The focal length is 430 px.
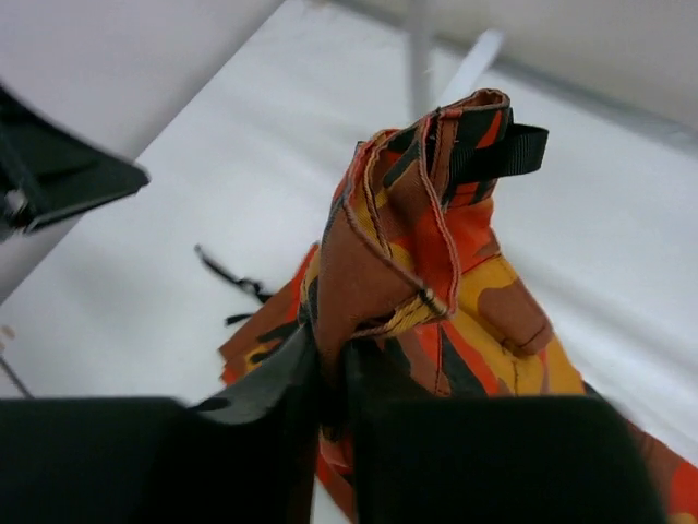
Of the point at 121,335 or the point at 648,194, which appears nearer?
the point at 648,194

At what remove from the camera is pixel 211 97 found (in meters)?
0.650

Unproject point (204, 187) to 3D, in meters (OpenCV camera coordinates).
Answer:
(-0.203, -0.108, 0.594)

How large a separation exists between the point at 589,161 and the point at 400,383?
51.3 centimetres

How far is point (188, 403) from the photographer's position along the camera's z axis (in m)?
0.074

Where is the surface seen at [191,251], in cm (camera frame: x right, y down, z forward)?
(-20.9, -1.8, 56.2)

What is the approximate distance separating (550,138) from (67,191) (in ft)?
1.631

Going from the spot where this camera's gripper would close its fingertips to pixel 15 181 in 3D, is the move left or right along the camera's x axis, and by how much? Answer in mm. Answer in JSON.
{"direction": "left", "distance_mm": 171}

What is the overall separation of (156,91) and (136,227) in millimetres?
200

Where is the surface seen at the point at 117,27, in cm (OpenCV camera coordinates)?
(-29.1, -29.5, 53.0)

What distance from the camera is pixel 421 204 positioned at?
12.7 cm

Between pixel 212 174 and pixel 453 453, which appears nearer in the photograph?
pixel 453 453

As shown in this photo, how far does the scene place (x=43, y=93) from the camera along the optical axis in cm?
50.8

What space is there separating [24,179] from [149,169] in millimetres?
427

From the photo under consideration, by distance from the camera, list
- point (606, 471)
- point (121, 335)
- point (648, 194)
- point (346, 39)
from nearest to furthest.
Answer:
point (606, 471), point (648, 194), point (121, 335), point (346, 39)

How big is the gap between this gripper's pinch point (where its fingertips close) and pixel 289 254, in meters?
0.390

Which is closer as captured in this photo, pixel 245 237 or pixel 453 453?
pixel 453 453

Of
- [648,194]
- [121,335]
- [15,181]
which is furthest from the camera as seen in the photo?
[121,335]

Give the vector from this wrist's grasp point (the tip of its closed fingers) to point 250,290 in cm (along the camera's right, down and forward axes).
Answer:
(-11.8, 1.2, 37.6)

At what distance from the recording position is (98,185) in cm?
26.5

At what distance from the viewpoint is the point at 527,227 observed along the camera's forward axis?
19.05 inches

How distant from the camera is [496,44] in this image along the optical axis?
0.557 metres

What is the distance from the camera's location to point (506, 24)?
1.816 ft

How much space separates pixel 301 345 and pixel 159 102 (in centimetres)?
63.9

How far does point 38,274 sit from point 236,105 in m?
0.370

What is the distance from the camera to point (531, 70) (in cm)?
55.4

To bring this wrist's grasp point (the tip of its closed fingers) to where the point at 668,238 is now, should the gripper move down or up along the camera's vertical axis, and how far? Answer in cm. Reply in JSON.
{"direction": "up", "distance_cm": 4.7}
